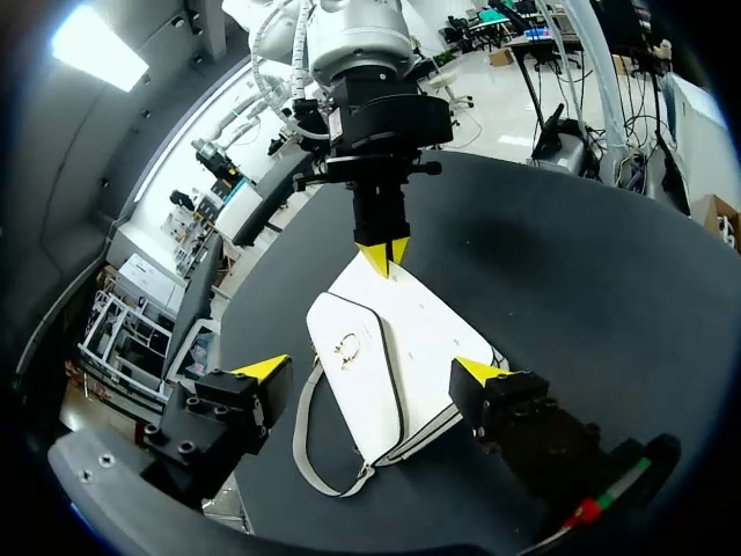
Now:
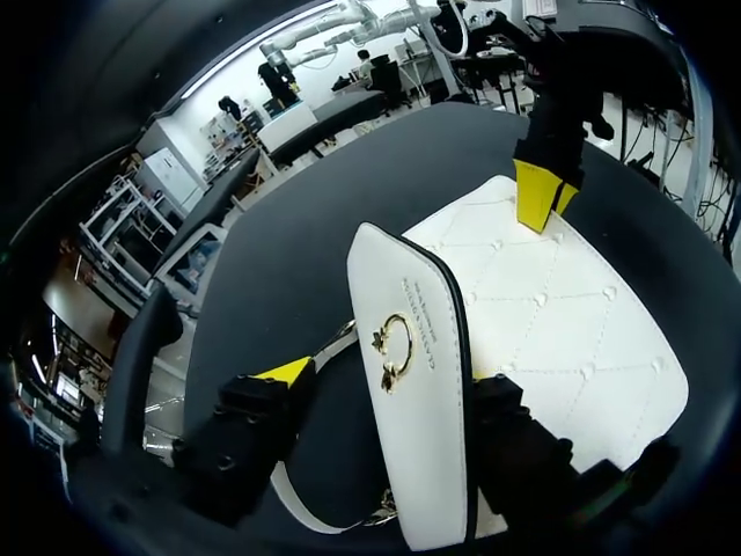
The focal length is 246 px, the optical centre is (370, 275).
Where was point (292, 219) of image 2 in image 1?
[267, 301]
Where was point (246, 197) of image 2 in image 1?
[223, 282]
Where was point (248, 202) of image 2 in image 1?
[228, 287]
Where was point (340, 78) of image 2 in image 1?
[272, 141]
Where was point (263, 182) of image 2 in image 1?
[234, 263]
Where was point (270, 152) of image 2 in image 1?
[231, 239]
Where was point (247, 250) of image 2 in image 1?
[242, 334]
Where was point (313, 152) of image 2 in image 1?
[268, 227]
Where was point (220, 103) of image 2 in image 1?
[171, 198]
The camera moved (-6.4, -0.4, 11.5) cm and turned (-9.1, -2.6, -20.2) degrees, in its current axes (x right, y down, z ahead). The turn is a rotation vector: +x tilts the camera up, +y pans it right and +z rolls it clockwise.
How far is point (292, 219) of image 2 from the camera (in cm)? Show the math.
Same point in image 1: (267, 301)
Lens distortion: small
Corrected for the turn = (267, 301) rotated by (9.1, 2.6, 20.2) degrees = (283, 228)
Disparity in x = 283 − 292 = -9 px, too small to triangulate
Depth by eye ≈ 41.6 cm
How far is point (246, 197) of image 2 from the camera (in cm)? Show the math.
Same point in image 1: (223, 282)
Lens distortion: too large to triangulate
Depth by eye ≈ 432.8 cm
